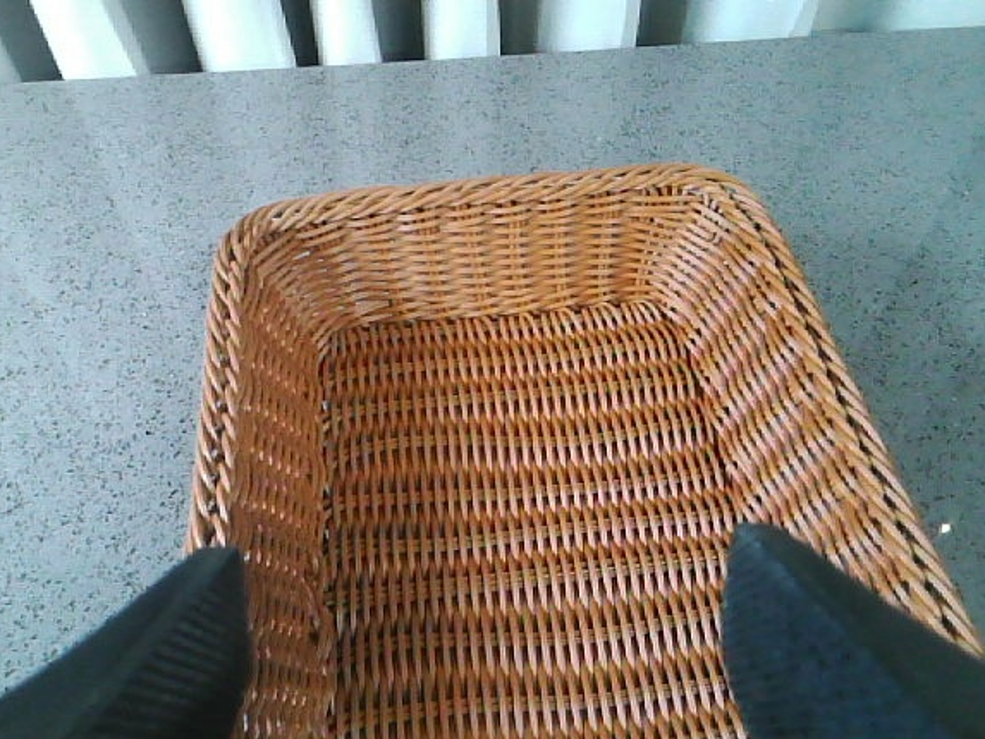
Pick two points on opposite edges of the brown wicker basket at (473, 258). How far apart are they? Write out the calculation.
Actual size ~ 24.4 cm
Opposite edges: (190, 520), (901, 485)
Size in the image = sqrt((901 - 190)**2 + (520 - 485)**2) = 712 px
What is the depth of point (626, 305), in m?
0.41
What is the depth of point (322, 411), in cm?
37.7
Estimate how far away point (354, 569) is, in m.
0.33
